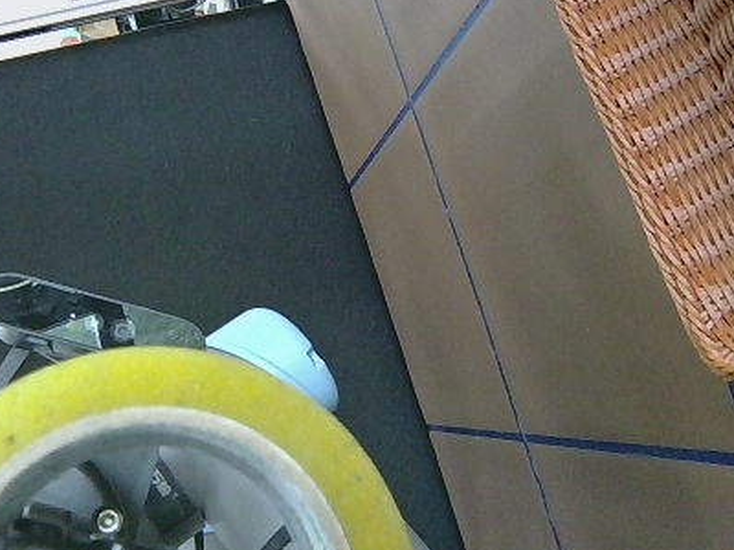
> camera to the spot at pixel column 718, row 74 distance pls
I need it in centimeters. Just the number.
47.7
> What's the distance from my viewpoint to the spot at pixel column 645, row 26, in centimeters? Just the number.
48.8
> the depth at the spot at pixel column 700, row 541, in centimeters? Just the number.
66.3
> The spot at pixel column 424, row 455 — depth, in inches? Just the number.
53.1
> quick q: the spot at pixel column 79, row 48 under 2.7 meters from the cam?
Yes
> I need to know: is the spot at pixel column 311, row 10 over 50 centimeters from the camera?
Yes
